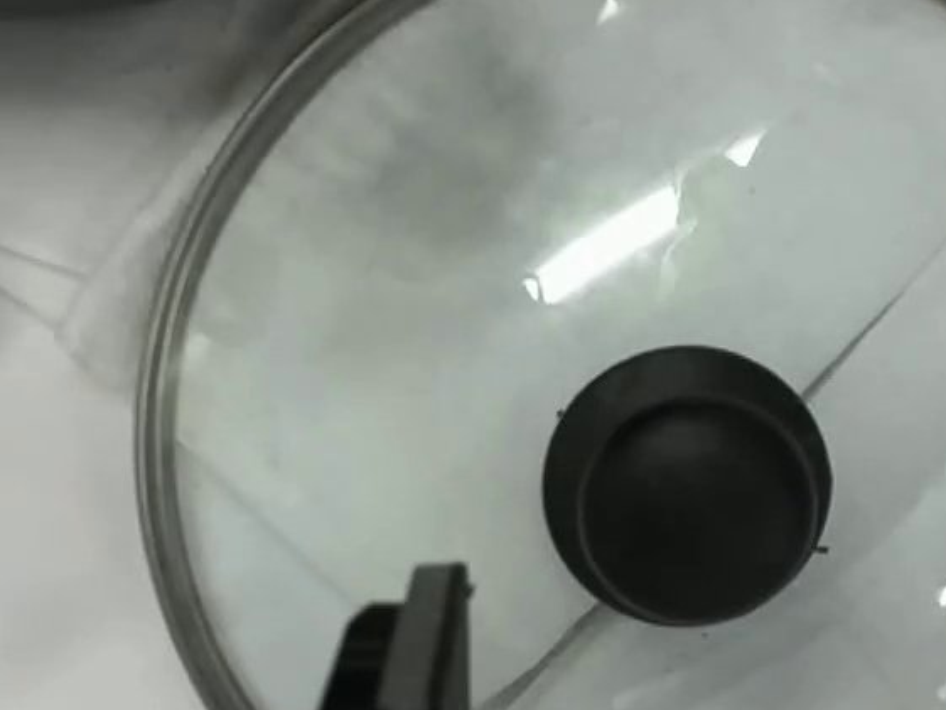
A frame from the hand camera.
Find the true width of the dark knob at (690, 456). (Unit: cm) around 5.7 cm
Please estimate how far the lid at (675, 317) lies from the dark knob at (690, 456). (Unit: cm) around 6.0 cm
Could you estimate how far the dark knob at (690, 456) is from the camera (cm)? around 23.7 cm
